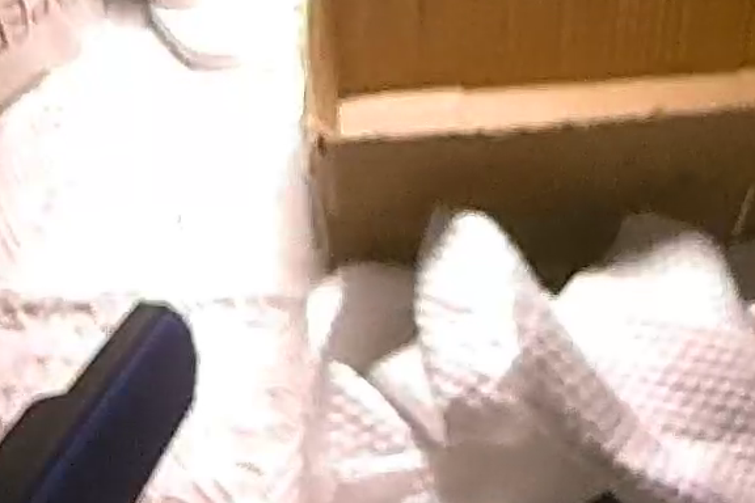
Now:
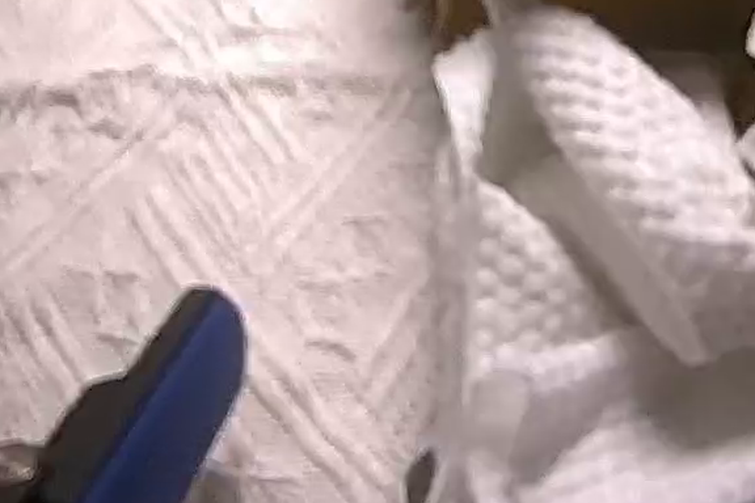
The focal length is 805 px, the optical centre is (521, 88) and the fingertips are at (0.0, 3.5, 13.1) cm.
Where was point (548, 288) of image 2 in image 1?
[376, 425]
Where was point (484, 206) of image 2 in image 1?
[333, 375]
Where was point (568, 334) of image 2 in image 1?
[388, 452]
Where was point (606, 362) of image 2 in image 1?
[405, 467]
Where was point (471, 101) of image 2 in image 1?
[326, 312]
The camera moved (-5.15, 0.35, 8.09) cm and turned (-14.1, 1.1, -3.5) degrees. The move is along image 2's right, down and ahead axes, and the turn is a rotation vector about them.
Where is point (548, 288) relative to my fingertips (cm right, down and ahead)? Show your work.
Match in image 1: (376, 425)
Lens distortion: too large to triangulate
Depth ≈ 12.0 cm
Right of the camera = (x - centre x) · depth / focal length = (548 - 521) · 12.0 / 805 = 0.4 cm
Down from the camera = (y - centre y) · depth / focal length = (288 - 88) · 12.0 / 805 = 3.0 cm
Offset = (right, down, depth) - fingertips = (0.4, 3.0, 12.0) - (0.0, 3.5, 13.1) = (0.4, -0.5, -1.1) cm
Would the fingertips close on that exact spot? yes
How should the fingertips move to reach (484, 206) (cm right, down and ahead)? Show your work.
Match in image 1: (333, 375)
Lens distortion: too large to triangulate
Depth ≈ 12.7 cm
Right of the camera = (x - centre x) · depth / focal length = (484 - 521) · 12.7 / 805 = -0.6 cm
Down from the camera = (y - centre y) · depth / focal length = (206 - 88) · 12.7 / 805 = 1.9 cm
Offset = (right, down, depth) - fingertips = (-0.6, 1.9, 12.7) - (0.0, 3.5, 13.1) = (-0.6, -1.6, -0.4) cm
Would the fingertips close on that exact spot? maybe
